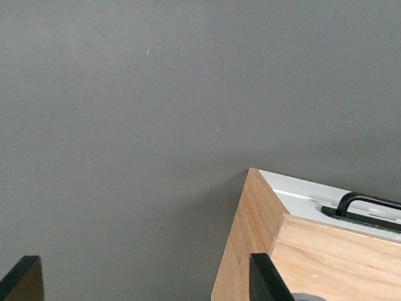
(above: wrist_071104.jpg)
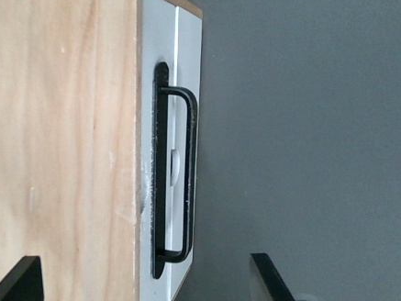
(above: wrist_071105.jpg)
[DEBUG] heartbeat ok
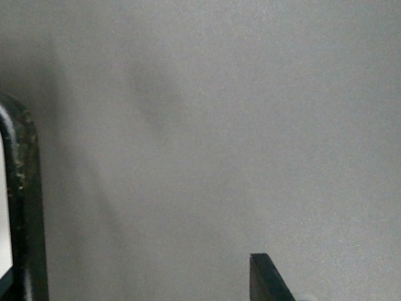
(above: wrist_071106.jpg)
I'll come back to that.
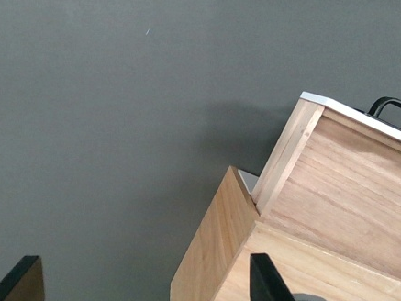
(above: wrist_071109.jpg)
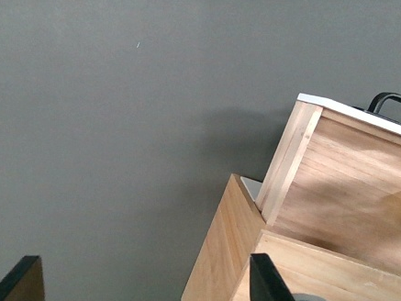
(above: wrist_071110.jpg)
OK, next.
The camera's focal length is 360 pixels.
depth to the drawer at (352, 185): 47.6 cm
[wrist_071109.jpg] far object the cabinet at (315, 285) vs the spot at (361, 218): the spot at (361, 218)
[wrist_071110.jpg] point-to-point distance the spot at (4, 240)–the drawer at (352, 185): 56.8 cm
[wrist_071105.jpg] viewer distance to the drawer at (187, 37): 38.1 cm
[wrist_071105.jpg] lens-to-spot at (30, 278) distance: 13.5 cm
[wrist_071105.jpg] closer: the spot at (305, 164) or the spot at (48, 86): the spot at (48, 86)
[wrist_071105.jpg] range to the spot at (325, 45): 41.9 cm
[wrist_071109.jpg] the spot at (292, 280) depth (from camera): 43.0 cm
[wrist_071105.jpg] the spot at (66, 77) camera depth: 27.0 cm
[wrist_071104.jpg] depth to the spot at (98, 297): 65.7 cm
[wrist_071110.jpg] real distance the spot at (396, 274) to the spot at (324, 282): 8.4 cm
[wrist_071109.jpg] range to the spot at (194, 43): 54.6 cm
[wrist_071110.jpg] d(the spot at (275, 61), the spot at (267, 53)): 1.8 cm
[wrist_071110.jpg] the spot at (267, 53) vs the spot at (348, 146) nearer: the spot at (348, 146)
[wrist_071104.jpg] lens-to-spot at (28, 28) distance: 54.0 cm
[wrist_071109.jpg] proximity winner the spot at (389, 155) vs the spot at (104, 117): the spot at (389, 155)
